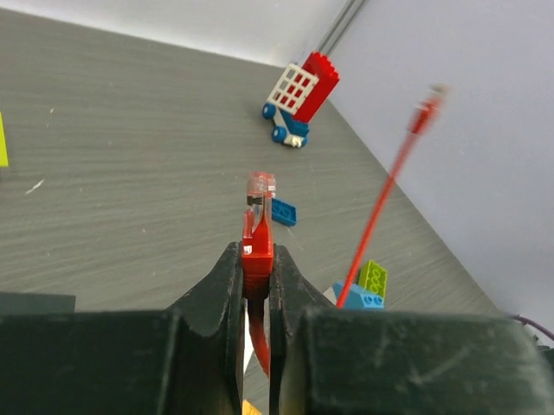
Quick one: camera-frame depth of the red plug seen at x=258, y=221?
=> Around 0.114 m.
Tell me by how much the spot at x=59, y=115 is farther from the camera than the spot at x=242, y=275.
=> Around 0.320 m.
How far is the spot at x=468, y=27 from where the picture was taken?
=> Around 0.723 m.
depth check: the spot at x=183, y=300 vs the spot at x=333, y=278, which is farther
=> The spot at x=333, y=278.
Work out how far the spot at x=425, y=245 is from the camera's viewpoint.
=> Around 0.707 m.
